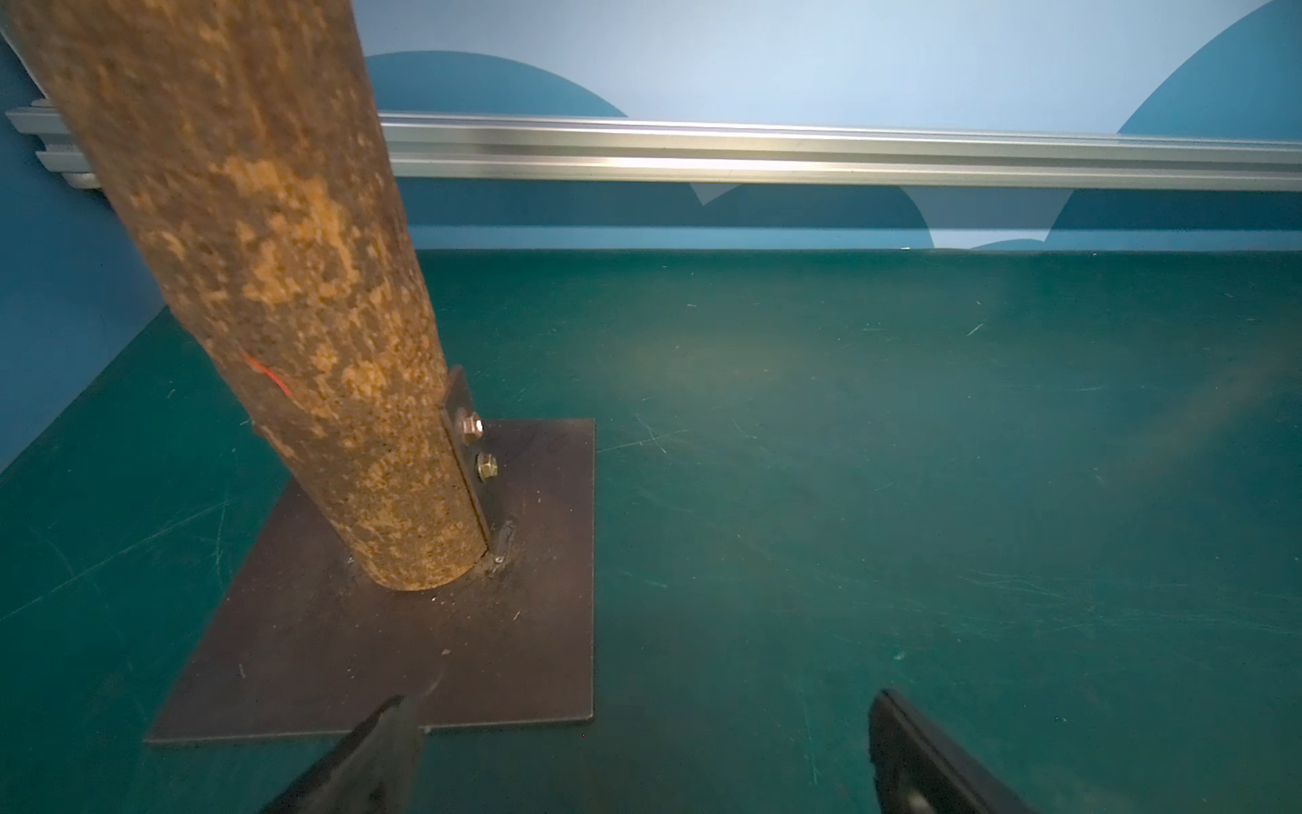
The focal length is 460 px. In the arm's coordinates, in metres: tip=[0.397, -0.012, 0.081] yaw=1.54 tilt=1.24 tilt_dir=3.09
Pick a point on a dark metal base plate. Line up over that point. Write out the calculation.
Dark metal base plate: pixel (422, 635)
Spot straight below the gripper: (634, 761)
Offset right in the image ~ -0.076 m
Offset up in the image ~ 0.035 m
Image right, in the arm's axes = (cos(yaw), sin(yaw)) = (cos(1.54), sin(1.54)) = (0.031, 1.000)
Image up, in the arm's axes = (-sin(yaw), cos(yaw)) = (-1.000, 0.031)
Move = offset right * image right + offset up * image up = -0.076 * (0.031, 1.000) + 0.035 * (-1.000, 0.031) = (-0.037, -0.075) m
Target = tip + move = (0.397, -0.012) + (-0.037, -0.075) = (0.360, -0.087) m
Length of the move = sqrt((-0.037)**2 + (-0.075)**2) = 0.084 m
Lined up already (within 0.02 m)? 0.084 >= 0.02, so no
